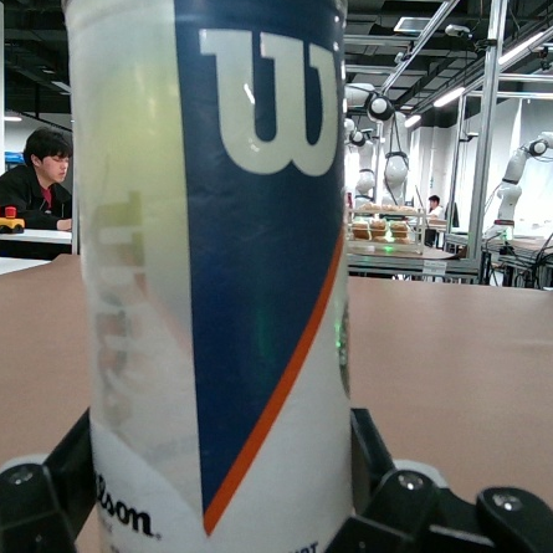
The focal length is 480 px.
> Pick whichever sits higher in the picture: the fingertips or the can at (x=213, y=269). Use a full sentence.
The can at (x=213, y=269) is higher in the picture.
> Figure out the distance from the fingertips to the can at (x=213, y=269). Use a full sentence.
Measured at the fingertips, my distance to the can at (x=213, y=269) is 8.4 cm.
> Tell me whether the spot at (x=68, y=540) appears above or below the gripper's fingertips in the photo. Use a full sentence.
The spot at (x=68, y=540) appears below the gripper's fingertips in the photo.
